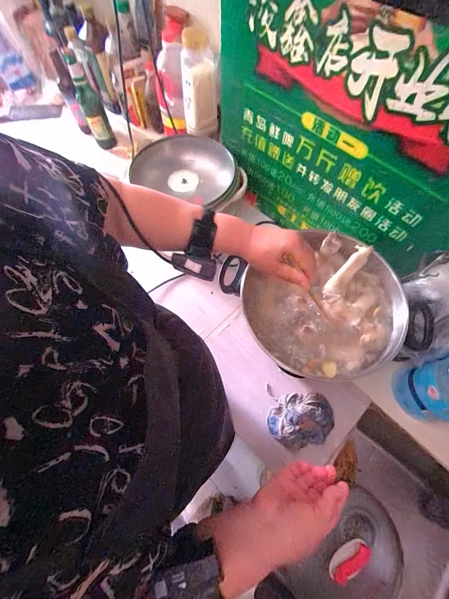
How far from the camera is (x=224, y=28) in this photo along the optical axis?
54.4 cm

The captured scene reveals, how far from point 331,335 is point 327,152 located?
1.245 ft

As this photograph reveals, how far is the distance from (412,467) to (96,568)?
93.7 centimetres

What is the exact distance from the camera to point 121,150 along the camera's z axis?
3.265ft

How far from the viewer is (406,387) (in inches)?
24.34

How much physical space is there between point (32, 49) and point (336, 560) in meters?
2.07

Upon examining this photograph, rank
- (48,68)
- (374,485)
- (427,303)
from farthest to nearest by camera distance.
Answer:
1. (48,68)
2. (374,485)
3. (427,303)

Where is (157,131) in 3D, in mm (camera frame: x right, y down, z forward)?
(-253, -633, 1000)

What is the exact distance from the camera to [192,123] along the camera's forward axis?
2.730 feet

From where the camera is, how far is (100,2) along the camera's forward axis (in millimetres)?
899

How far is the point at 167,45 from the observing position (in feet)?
2.40

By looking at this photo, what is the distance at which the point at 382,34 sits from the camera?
0.37 metres

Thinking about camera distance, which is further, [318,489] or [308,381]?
[308,381]

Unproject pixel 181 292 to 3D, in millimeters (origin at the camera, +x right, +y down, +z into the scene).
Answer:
(-118, -20, 729)

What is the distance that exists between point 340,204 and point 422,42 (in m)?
0.30

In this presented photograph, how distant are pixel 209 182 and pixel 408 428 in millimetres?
816

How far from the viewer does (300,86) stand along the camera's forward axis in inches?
19.86

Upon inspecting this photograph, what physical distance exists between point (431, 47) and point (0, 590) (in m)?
0.64

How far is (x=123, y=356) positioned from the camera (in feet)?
0.81

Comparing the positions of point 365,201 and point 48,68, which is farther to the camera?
point 48,68

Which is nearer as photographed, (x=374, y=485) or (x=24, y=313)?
(x=24, y=313)

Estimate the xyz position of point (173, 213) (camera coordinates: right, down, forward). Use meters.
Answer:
(-0.076, -0.129, 0.398)

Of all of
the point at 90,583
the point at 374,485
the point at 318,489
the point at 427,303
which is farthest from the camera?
the point at 374,485
